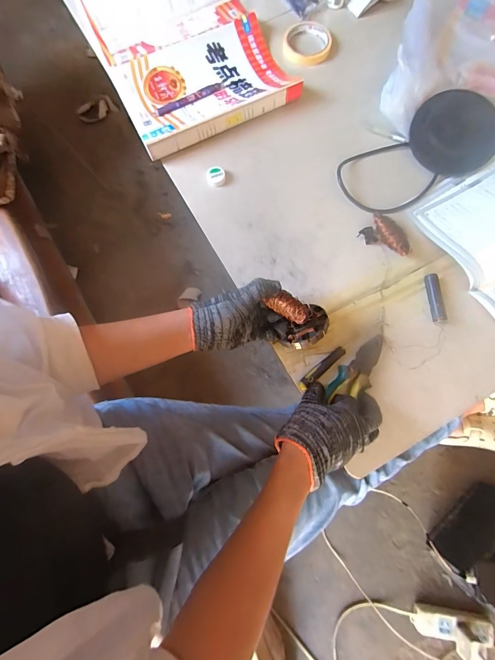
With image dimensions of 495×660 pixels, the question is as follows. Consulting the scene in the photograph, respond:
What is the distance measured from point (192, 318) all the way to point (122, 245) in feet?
2.513

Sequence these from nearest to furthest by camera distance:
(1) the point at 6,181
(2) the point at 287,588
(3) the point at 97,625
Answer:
(3) the point at 97,625
(1) the point at 6,181
(2) the point at 287,588

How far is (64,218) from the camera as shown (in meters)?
1.038

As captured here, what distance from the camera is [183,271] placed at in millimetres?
1042

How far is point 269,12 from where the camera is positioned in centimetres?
65.3

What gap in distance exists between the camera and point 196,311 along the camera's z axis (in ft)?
1.342

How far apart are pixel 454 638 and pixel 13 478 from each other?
0.964m

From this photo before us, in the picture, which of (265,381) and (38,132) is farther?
(38,132)

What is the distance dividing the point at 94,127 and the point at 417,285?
3.834ft

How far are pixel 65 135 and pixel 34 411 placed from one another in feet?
4.025

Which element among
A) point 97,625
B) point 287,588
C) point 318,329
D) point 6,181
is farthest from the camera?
point 287,588

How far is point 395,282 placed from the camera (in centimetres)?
50.9

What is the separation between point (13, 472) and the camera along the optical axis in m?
0.387

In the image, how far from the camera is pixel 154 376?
0.874 metres

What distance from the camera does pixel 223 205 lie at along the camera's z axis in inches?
21.85

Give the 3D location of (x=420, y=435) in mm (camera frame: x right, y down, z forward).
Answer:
(245, 150, 458)

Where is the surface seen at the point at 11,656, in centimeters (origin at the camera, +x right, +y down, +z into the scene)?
(-13.2, 18.3, 18.0)

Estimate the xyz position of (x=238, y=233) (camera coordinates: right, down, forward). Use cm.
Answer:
(-1.5, -16.2, 54.1)

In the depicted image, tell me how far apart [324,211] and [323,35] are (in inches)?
15.00

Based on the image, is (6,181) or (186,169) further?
(6,181)

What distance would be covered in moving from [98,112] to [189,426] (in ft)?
3.792

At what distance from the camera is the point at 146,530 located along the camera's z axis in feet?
1.238

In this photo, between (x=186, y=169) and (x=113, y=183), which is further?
(x=113, y=183)
